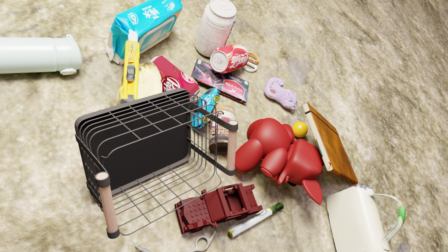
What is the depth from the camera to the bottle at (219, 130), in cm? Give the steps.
Opposite edges: (226, 103), (214, 153)
True size across the line of sight ≈ 11.5 cm
Size in the image = √((226 - 214)² + (153 - 103)²) = 51 px
Focal length ≈ 320 px
Depth = focal length · true size / size in the image = 320 · 11.5 / 51 = 72.2 cm
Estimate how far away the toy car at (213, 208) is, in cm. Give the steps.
Opposite edges: (176, 213), (254, 187)
True size across the line of sight ≈ 15.9 cm
Size in the image = √((254 - 176)² + (213 - 187)²) = 82 px
Depth = focal length · true size / size in the image = 320 · 15.9 / 82 = 62.0 cm
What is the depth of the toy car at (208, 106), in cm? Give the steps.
Opposite edges: (213, 87), (194, 128)
True size across the line of sight ≈ 10.2 cm
Size in the image = √((213 - 194)² + (128 - 87)²) = 45 px
Depth = focal length · true size / size in the image = 320 · 10.2 / 45 = 72.5 cm
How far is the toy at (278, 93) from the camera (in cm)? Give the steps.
Opposite edges: (266, 83), (296, 101)
True size across the line of sight ≈ 9.6 cm
Size in the image = √((296 - 266)² + (101 - 83)²) = 35 px
Depth = focal length · true size / size in the image = 320 · 9.6 / 35 = 87.8 cm
